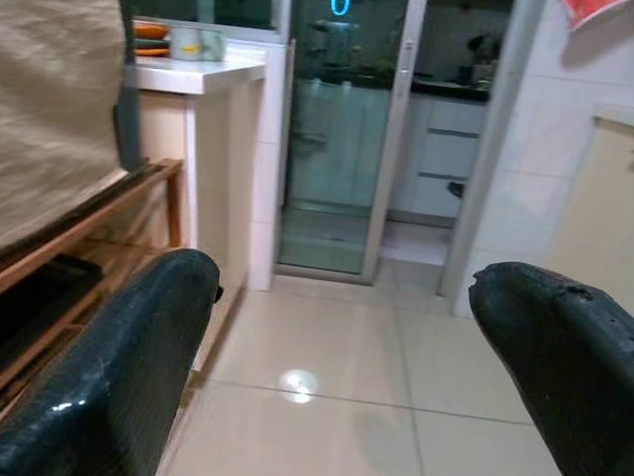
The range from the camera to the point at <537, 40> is 1076 millimetres.
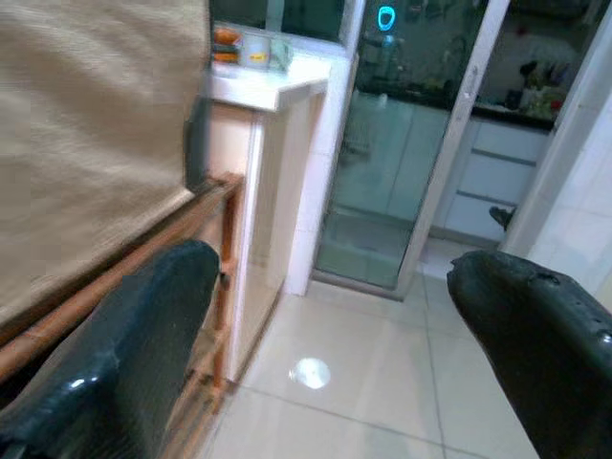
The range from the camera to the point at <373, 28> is 1126 millimetres.
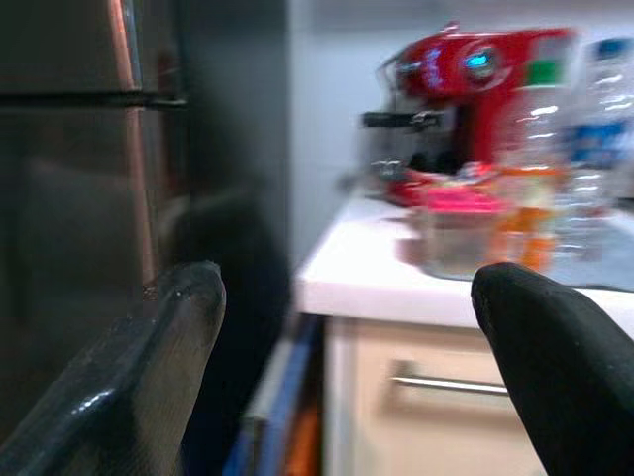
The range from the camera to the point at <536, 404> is 76 millimetres.
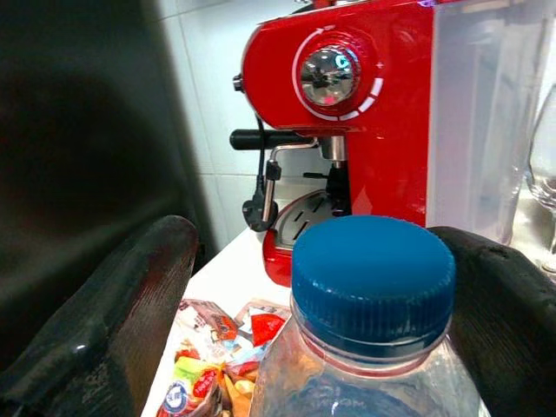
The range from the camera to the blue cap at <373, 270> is 64 millimetres.
